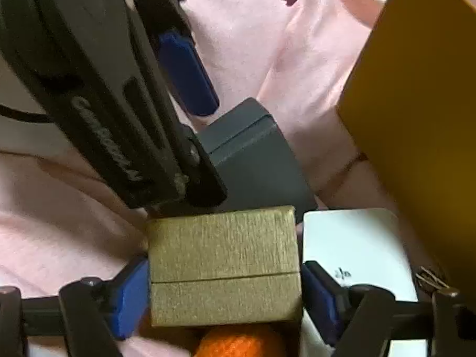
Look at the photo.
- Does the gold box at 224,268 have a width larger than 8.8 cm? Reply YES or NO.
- NO.
